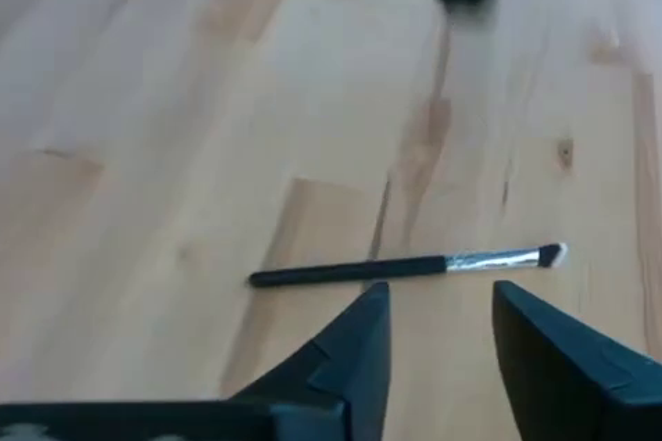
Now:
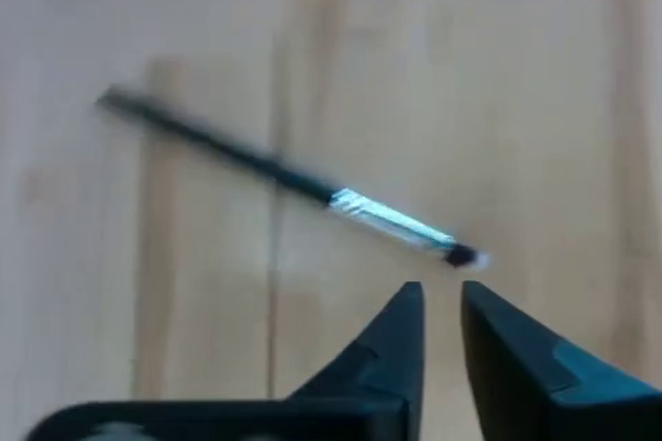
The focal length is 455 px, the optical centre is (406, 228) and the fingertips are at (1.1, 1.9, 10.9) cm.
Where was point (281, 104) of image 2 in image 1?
[377, 233]
